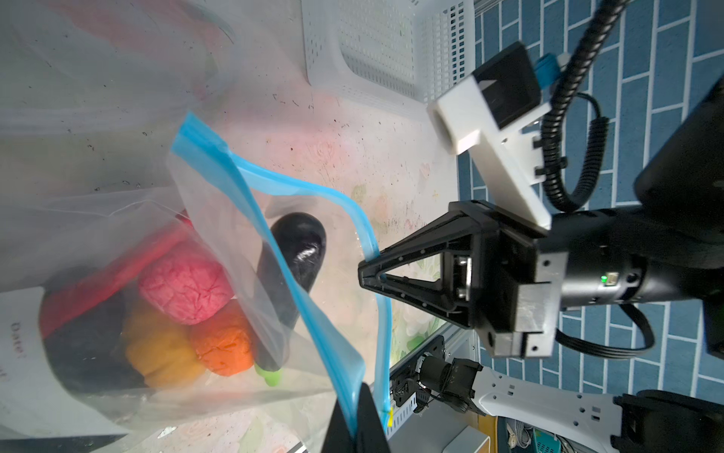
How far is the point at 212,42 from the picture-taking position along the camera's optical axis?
0.282m

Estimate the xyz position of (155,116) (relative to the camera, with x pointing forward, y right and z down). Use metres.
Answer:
(0.251, -0.195, -0.121)

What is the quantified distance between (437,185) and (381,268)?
0.502 metres

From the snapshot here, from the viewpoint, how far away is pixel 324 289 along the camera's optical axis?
40.0cm

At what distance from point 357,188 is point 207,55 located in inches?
9.91

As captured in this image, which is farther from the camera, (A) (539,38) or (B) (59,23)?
(A) (539,38)

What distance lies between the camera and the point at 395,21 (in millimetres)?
475

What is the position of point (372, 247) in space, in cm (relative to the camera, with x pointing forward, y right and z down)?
(17.7, 1.4, 0.0)

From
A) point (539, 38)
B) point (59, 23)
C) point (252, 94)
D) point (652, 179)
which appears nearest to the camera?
point (652, 179)

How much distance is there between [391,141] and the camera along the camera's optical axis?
48.9 cm

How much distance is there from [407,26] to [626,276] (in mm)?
555

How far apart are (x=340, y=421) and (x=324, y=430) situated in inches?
16.03

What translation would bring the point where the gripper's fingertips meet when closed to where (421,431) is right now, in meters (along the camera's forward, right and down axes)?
(0.514, 0.167, 0.360)

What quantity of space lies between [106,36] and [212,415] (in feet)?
1.213

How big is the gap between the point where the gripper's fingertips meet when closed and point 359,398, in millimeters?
13

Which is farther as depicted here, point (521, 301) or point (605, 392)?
point (605, 392)

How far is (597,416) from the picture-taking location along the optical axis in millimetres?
321

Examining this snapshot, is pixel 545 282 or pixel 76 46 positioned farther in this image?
pixel 76 46

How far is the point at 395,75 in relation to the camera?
48.4 cm

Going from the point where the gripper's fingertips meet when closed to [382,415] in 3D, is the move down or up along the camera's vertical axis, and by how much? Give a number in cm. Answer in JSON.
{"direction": "down", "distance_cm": 8.1}

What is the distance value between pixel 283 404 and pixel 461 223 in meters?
0.339

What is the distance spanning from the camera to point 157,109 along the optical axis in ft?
0.829

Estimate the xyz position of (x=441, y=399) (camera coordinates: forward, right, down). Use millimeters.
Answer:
(517, 182, 289)

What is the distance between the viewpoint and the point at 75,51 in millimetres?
215

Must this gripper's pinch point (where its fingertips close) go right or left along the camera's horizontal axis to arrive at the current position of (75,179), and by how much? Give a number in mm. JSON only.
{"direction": "left", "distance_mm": 236}

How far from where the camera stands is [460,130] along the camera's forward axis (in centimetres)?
11.7

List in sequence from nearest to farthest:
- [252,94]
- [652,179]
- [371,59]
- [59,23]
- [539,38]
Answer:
[652,179]
[59,23]
[252,94]
[371,59]
[539,38]
